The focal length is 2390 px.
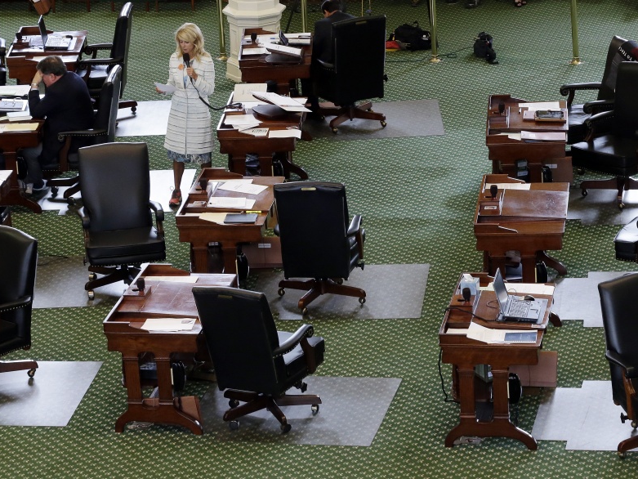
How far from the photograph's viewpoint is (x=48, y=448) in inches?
578

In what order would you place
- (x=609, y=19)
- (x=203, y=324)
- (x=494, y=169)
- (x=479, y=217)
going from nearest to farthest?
(x=203, y=324)
(x=479, y=217)
(x=494, y=169)
(x=609, y=19)

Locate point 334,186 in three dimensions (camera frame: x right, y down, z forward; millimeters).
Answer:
(105, -358, 16219)

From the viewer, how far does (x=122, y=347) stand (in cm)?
1439

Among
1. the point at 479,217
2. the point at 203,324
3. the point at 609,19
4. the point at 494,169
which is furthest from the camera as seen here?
the point at 609,19

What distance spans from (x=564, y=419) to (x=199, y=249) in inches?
149

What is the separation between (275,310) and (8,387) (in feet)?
7.87

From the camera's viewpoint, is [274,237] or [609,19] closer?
[274,237]

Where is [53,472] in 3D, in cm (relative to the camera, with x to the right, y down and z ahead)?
(-158, 139, 1422)

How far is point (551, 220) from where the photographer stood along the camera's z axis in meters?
16.4

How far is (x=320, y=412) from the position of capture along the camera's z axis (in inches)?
594

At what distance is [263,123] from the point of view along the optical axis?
20.0m

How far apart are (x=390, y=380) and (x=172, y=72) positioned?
450 centimetres

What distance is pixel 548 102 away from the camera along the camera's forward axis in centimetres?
2017

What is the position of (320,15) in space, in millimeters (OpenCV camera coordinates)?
(20, -2776, 29656)

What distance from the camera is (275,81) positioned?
22.6 meters

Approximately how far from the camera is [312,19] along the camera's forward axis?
29.8 meters

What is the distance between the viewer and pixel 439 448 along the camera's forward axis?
562 inches

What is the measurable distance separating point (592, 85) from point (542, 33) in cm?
716

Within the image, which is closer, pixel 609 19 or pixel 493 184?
pixel 493 184

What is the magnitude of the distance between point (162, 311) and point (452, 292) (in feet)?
11.6

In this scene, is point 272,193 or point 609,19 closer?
point 272,193

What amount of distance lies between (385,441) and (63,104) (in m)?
6.70
